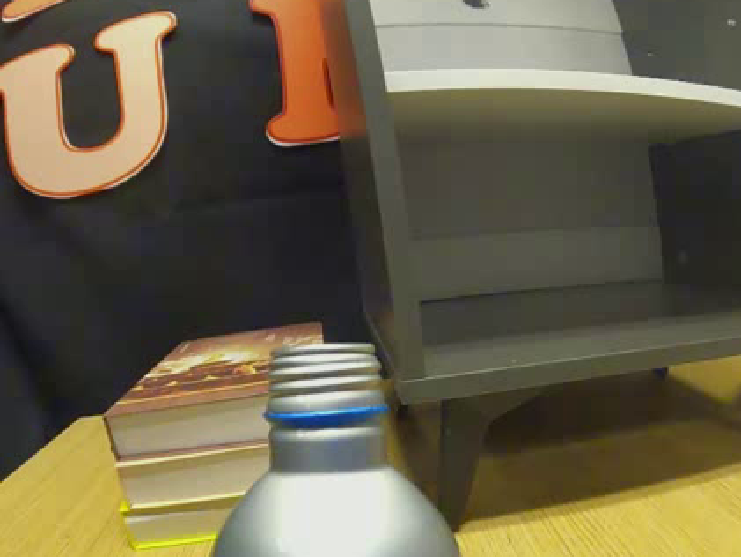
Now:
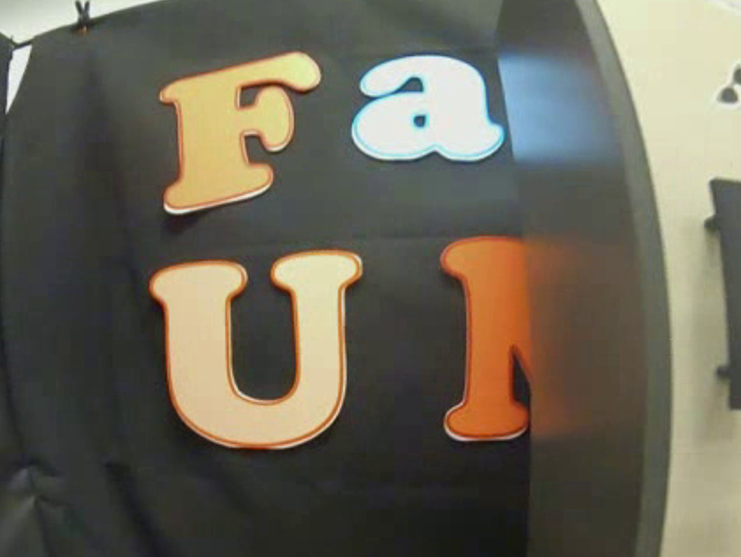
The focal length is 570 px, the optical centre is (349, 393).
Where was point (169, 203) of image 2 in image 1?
[6, 15]
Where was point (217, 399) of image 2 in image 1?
[51, 156]
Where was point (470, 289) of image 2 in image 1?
[279, 22]
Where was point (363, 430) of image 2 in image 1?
[191, 159]
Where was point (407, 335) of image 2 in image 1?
[224, 69]
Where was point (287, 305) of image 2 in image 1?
[110, 64]
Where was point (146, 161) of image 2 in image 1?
out of view
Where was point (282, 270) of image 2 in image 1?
[104, 37]
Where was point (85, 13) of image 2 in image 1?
out of view
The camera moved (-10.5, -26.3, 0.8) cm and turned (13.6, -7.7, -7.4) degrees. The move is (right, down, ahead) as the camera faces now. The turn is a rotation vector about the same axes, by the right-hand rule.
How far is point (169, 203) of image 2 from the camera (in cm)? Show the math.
Match in image 1: (6, 15)
Lens distortion: too large to triangulate
Depth ≈ 81.8 cm
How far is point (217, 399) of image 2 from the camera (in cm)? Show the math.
Match in image 1: (51, 156)
Lens distortion: too large to triangulate
Depth ≈ 81.8 cm
